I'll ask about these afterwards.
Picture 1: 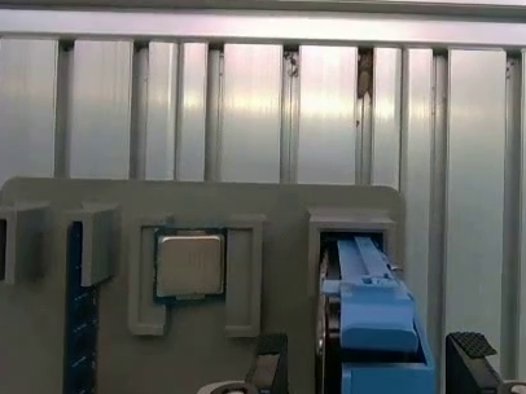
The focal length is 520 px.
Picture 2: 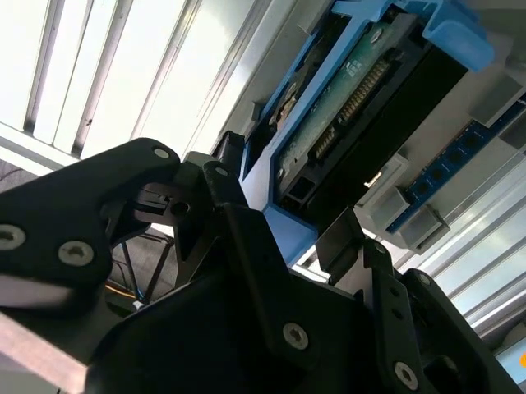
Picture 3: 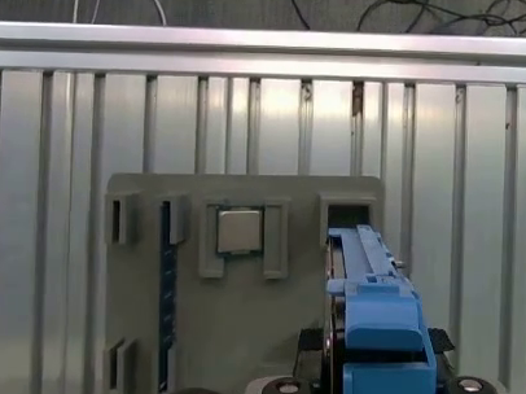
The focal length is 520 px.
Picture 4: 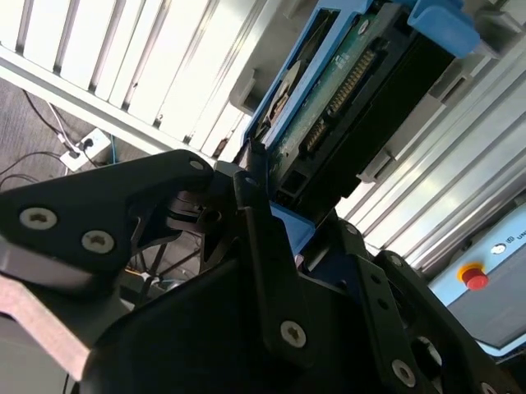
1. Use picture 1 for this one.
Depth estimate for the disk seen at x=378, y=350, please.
0.12 m.
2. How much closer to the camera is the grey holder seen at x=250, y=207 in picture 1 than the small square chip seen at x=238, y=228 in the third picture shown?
0.11 m.
